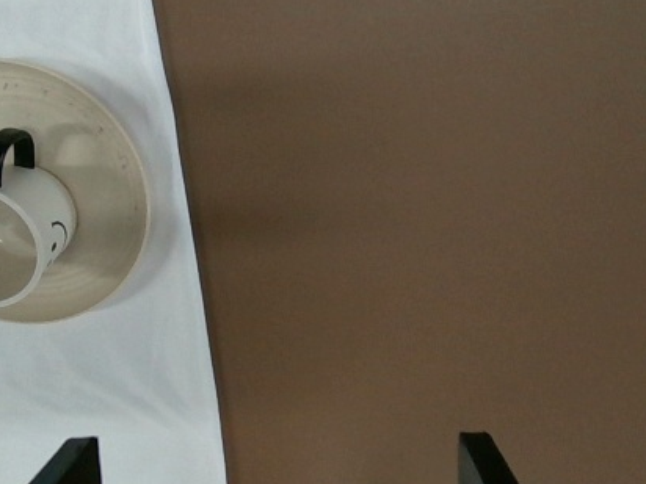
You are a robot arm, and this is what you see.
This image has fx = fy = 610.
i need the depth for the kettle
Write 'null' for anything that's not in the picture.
null
Locate a gray plate with one point. Write 'null' for anything that's not in the picture.
(112, 160)
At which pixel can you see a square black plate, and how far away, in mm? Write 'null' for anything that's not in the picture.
null
